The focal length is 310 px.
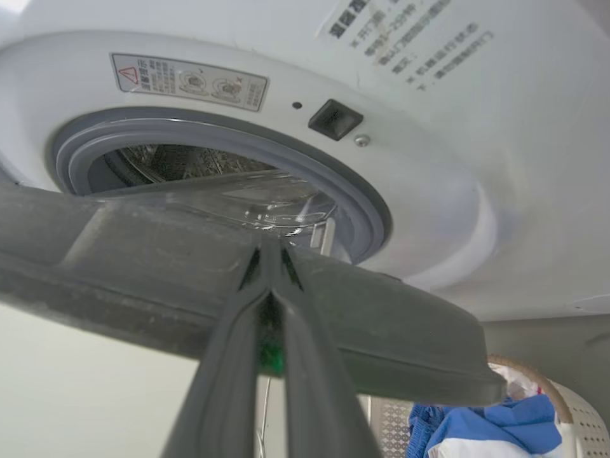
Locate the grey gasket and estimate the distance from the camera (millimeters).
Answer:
(217, 137), 189 millimeters

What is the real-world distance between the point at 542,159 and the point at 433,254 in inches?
7.04

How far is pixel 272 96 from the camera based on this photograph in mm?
157

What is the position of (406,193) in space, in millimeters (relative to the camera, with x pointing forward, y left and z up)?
(229, -70, 25)

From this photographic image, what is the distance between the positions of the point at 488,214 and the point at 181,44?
8.24 inches

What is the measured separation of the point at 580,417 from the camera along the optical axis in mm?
341

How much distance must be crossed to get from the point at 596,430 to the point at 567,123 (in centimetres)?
40.2

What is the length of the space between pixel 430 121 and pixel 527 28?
0.04 meters

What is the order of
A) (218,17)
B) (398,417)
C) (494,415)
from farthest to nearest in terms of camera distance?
1. (398,417)
2. (494,415)
3. (218,17)

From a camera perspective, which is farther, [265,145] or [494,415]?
[494,415]

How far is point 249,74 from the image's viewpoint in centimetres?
14.3

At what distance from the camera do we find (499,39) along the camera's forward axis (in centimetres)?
10.2

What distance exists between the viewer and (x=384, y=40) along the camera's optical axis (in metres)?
0.10

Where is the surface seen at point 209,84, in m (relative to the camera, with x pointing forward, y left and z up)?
(0.151, 0.048, 0.073)

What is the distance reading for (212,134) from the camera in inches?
7.34

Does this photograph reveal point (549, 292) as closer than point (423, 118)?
No

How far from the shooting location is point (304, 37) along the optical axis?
10.6 cm

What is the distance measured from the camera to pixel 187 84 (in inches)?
6.02
